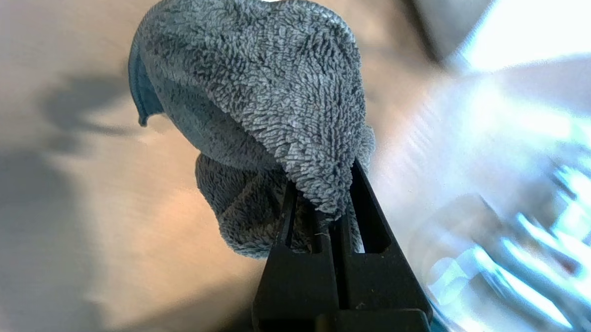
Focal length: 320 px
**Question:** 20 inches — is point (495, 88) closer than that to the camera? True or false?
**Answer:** False.

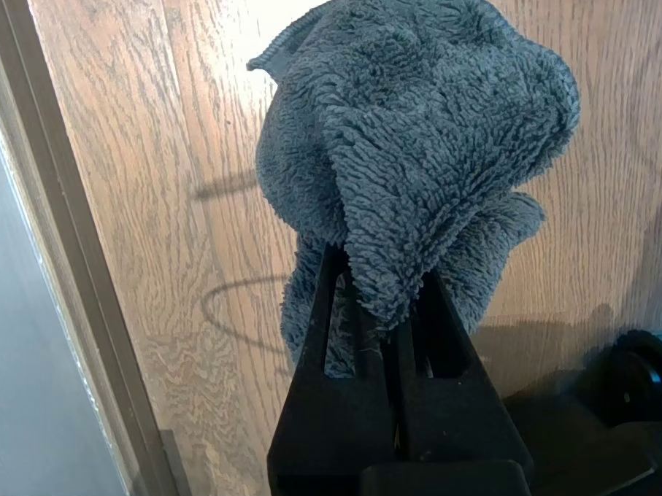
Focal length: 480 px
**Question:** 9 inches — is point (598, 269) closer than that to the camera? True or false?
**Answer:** False.

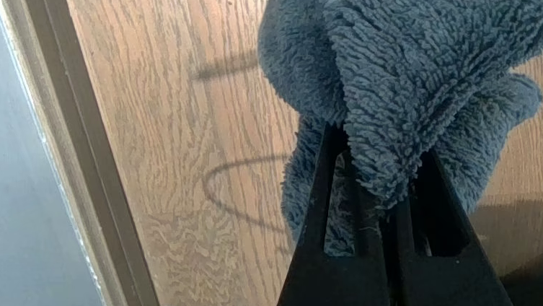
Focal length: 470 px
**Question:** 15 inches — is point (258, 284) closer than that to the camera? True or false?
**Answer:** False.

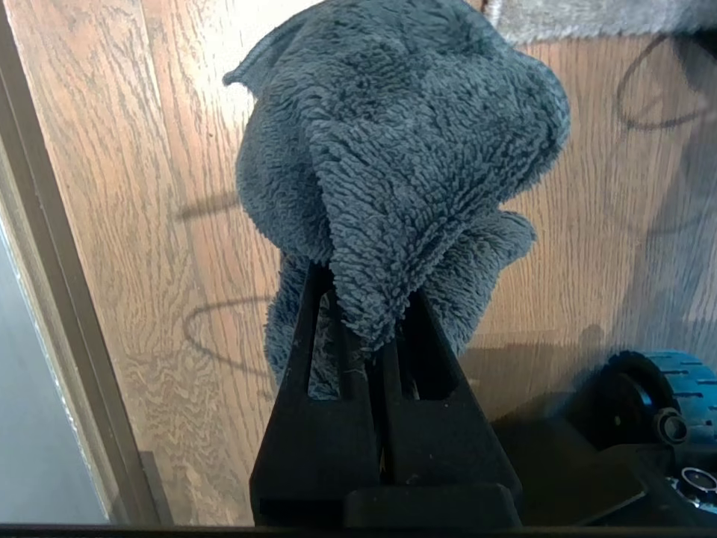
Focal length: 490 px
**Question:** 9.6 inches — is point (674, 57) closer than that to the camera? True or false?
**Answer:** False.

